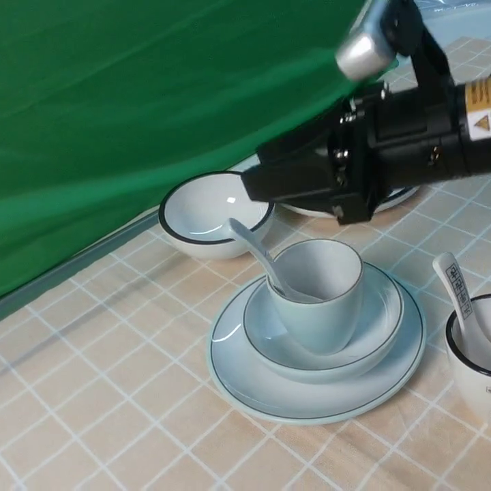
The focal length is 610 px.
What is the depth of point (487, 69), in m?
0.90
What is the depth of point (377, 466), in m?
0.43
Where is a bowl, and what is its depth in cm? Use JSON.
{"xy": [206, 200], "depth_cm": 63.8}
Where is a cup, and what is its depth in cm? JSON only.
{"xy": [318, 263], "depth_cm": 48.7}
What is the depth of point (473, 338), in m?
0.43
